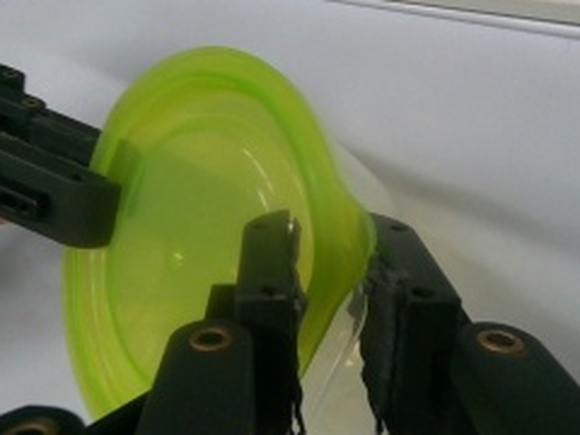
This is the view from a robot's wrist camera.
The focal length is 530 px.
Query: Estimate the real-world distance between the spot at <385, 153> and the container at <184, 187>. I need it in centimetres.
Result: My estimate is 9.2 centimeters.
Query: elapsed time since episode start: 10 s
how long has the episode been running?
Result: It's been running for 10 s.
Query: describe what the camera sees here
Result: Black robot grippers are at a translucent lime-green lid, with a clear container behind it on a white surface.
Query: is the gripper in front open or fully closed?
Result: open, jaws apart
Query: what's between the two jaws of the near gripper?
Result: The rim of the green lid is between the jaws.
